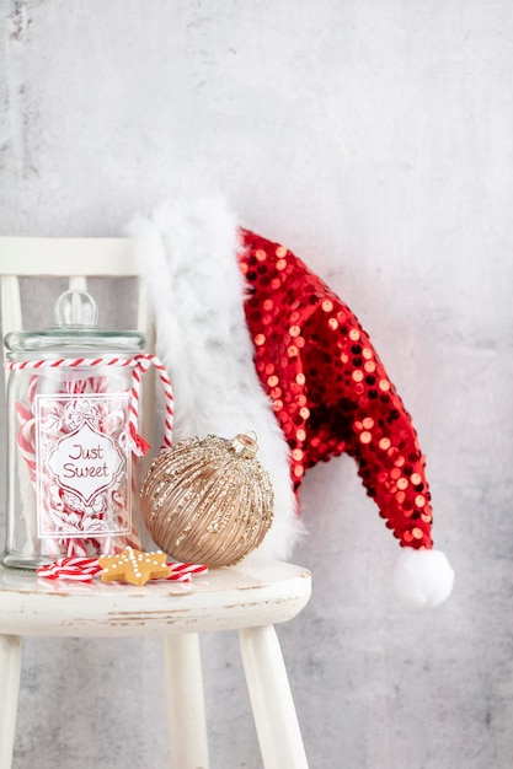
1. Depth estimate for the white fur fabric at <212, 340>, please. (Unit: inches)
45.9 inches.
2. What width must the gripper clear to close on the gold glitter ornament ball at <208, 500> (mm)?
98 millimetres.
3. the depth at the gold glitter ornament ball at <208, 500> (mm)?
1042 millimetres.
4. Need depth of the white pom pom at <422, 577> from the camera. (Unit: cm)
114.5 centimetres.
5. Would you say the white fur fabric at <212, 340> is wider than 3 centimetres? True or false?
True.
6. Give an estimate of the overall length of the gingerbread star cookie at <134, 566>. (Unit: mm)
45 millimetres.
